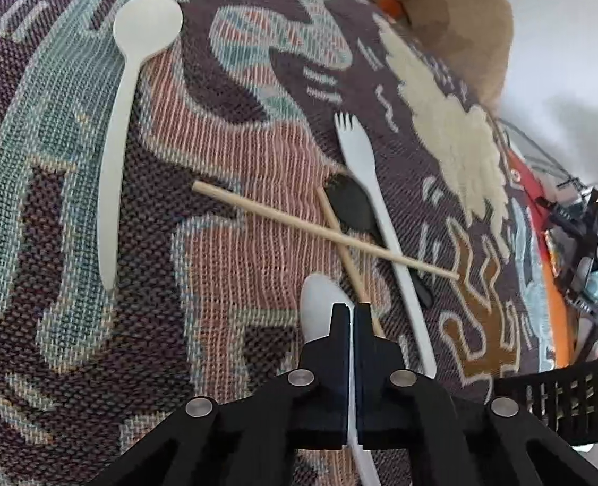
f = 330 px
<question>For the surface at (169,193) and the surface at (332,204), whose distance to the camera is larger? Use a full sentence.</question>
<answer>Between the surface at (169,193) and the surface at (332,204), the object deeper in the scene is the surface at (332,204).</answer>
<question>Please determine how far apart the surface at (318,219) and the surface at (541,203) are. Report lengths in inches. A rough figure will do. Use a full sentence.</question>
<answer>Taking depth into account, the surface at (318,219) and the surface at (541,203) are 22 inches apart.</answer>
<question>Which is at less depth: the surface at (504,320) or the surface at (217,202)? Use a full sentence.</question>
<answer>In the depth comparison of the surface at (504,320) and the surface at (217,202), the closer one is the surface at (217,202).</answer>
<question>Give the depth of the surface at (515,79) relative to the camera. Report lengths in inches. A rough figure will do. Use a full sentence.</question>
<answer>The surface at (515,79) appears at a camera distance of 35 inches.</answer>
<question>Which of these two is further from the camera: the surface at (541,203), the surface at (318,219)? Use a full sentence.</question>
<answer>Of the surface at (541,203) and the surface at (318,219), the more remote from the camera is the surface at (541,203).</answer>
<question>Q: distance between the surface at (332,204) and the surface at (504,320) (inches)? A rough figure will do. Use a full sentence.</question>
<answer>Measured in 3D, the distance from the surface at (332,204) to the surface at (504,320) is 9 inches.</answer>
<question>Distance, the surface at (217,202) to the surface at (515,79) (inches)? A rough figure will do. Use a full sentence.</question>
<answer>The estimated distance from the surface at (515,79) to the surface at (217,202) is 50 inches.</answer>
